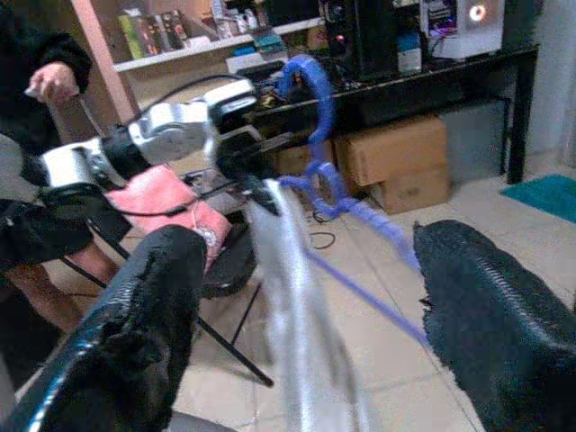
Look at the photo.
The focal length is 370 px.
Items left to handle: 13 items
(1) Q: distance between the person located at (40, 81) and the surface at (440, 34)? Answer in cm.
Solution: About 148 cm
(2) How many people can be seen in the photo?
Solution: One person
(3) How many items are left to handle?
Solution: 13 items
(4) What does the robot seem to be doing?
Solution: It seems to be handling a whitish strip of cloth or similar soft material, with another robot arm nearby.
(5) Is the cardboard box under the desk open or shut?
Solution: The cardboard box looks shut.
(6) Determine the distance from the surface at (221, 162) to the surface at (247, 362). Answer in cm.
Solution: About 82 cm
